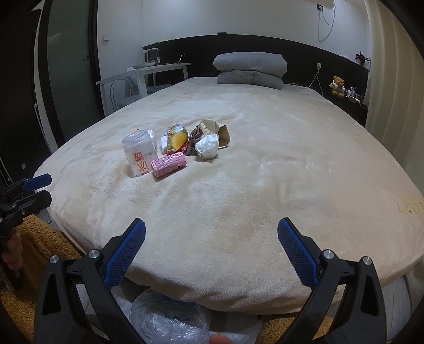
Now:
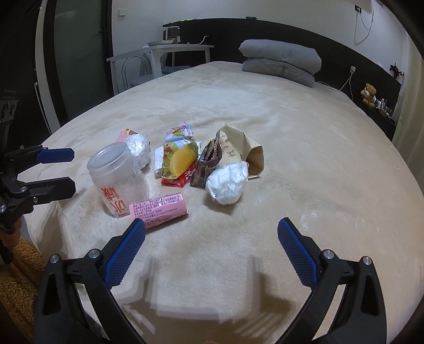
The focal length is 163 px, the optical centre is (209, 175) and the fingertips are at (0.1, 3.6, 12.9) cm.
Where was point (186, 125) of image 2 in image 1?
[177, 124]
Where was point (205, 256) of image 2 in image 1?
[198, 183]
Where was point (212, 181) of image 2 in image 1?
[198, 144]
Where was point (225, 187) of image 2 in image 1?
[205, 145]
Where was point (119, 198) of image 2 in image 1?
[144, 159]
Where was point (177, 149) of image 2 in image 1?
[176, 133]
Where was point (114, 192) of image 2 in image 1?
[141, 155]
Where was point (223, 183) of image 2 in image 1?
[204, 143]
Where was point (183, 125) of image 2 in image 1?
[175, 124]
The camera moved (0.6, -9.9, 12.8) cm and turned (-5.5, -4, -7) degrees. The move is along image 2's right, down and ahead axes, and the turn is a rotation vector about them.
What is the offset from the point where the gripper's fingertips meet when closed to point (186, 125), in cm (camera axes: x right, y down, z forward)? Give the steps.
In image 1: (177, 124)
Lens distortion: too large to triangulate
Depth ≈ 30.5 cm
Right of the camera ≈ -4.6 cm
Down from the camera ≈ -9.8 cm
From the fingertips = (right, down, depth) − fingertips = (-4.6, -9.8, 30.5) − (0.1, 3.6, 12.9) = (-4.7, -13.4, 17.6) cm
Between the fingers? no
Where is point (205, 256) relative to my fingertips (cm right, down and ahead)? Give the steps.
In image 1: (198, 183)
Lens distortion: too large to triangulate
Depth ≈ 15.5 cm
Right of the camera ≈ -0.5 cm
Down from the camera ≈ 8.5 cm
From the fingertips = (right, down, depth) − fingertips = (-0.5, 8.5, 15.5) − (0.1, 3.6, 12.9) = (-0.6, 4.9, 2.6) cm
Between the fingers? no
